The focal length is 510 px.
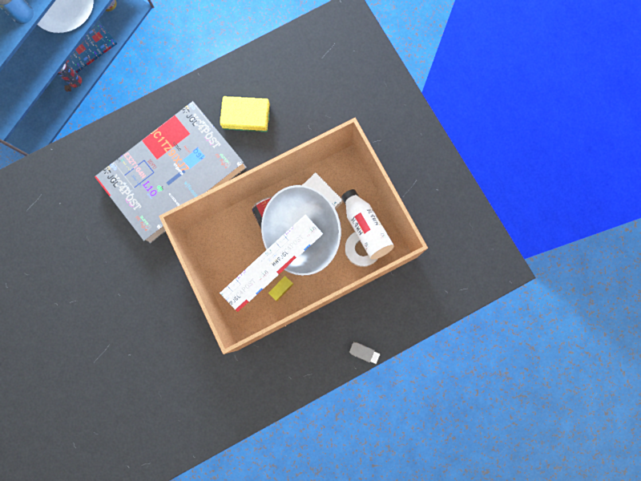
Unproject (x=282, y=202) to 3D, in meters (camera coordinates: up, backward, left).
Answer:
(0.067, -0.900, 0.067)

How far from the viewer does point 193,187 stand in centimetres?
96.9

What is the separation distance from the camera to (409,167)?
0.995 m

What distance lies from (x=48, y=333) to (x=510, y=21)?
1.196 m

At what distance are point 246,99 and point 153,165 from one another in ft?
0.729

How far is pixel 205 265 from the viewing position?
38.34 inches

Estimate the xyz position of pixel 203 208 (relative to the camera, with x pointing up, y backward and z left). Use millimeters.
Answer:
(59, -925, 213)

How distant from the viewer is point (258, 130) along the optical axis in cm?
101.2

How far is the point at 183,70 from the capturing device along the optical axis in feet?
6.635

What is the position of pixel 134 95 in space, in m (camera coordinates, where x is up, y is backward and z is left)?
(0.572, -2.012, 0.737)

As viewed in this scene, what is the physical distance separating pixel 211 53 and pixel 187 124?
3.863 ft

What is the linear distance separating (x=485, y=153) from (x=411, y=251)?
845 mm

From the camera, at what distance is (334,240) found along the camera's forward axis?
87.2 centimetres

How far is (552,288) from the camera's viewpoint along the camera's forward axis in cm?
183.4

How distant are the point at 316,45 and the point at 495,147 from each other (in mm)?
767

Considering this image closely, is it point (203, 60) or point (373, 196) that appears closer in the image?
point (373, 196)

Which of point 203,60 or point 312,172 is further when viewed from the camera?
point 203,60

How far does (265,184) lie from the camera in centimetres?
97.3

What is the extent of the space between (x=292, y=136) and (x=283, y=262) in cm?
28.9

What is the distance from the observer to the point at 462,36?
4.648 feet
